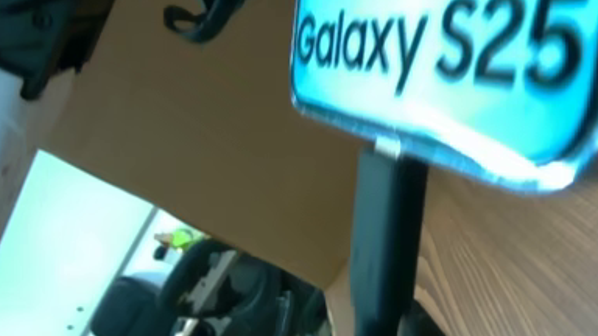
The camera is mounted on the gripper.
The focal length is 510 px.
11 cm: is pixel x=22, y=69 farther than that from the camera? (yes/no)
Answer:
Yes.
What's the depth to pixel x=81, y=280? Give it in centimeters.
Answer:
285.4 cm.
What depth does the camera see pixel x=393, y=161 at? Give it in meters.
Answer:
0.061 m.
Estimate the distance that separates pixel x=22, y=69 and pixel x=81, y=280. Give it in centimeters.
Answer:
293.6 cm.
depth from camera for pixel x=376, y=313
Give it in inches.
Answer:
2.8 in.
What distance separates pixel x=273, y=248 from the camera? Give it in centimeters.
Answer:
86.2 cm.
